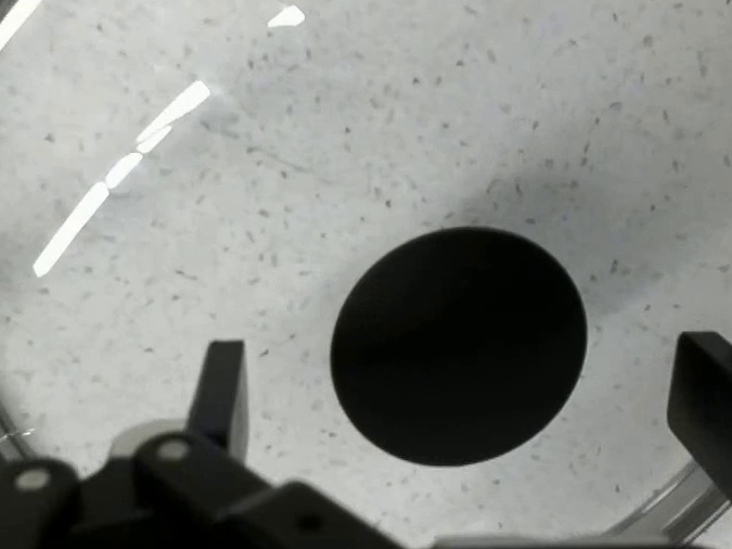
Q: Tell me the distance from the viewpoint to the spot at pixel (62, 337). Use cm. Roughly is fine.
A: 23 cm, roughly.
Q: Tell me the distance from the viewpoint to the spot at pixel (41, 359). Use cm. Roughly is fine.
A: 23 cm.
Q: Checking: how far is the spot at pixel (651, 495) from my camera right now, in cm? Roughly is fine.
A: About 29 cm.
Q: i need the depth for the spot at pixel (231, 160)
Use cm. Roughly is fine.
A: Looks like 22 cm.
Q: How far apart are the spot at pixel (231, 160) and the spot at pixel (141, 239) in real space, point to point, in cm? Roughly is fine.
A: Roughly 4 cm.
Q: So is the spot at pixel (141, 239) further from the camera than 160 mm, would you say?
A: Yes.
